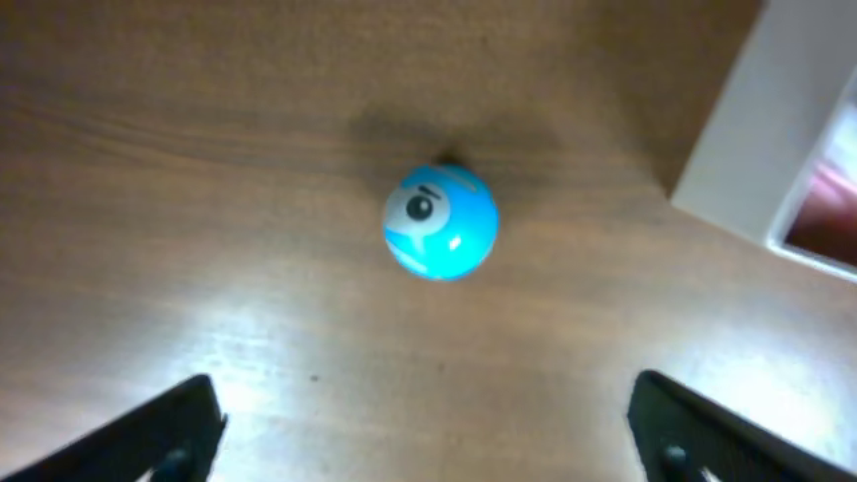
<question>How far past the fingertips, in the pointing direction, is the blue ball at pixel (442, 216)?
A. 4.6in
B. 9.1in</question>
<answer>A</answer>
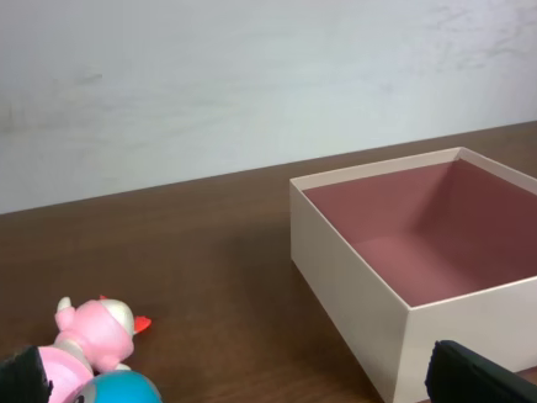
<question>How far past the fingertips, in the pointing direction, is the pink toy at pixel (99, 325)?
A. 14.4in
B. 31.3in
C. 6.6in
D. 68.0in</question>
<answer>C</answer>
